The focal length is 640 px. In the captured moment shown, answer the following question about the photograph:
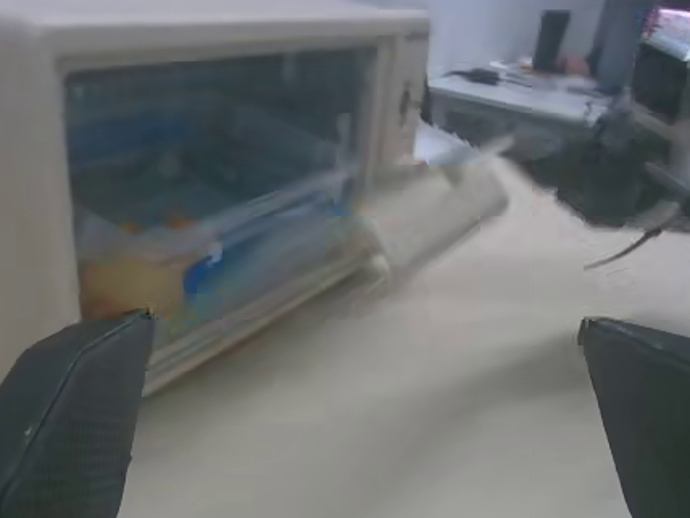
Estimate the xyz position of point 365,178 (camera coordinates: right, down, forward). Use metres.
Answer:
(0.013, -0.051, 0.407)

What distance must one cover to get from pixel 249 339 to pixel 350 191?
112 millimetres

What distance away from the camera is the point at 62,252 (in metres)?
0.226

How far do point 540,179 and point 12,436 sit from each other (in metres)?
0.392

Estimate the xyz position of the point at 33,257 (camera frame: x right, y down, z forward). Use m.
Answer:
(-0.114, -0.001, 0.229)

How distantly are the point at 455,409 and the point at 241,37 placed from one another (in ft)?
0.712

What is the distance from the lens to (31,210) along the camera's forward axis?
0.220 meters

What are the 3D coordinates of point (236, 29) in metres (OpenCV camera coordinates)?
(-0.043, -0.090, 0.254)

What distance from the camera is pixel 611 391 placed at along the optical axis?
0.303ft

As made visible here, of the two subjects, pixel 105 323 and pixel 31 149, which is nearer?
pixel 105 323

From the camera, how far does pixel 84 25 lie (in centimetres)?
20.0

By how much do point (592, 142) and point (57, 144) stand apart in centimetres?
29.5

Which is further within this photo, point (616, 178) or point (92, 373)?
point (616, 178)

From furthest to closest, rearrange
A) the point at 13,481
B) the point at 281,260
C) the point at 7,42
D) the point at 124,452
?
the point at 281,260
the point at 7,42
the point at 124,452
the point at 13,481

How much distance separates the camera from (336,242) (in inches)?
15.51

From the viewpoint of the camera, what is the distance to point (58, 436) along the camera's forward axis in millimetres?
65

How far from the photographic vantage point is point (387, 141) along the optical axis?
41.0 cm

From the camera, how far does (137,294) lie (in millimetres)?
277

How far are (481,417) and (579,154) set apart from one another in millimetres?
168

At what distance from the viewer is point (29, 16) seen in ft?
0.648

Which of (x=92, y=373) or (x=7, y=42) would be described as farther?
(x=7, y=42)

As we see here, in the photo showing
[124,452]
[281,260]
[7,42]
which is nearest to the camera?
[124,452]
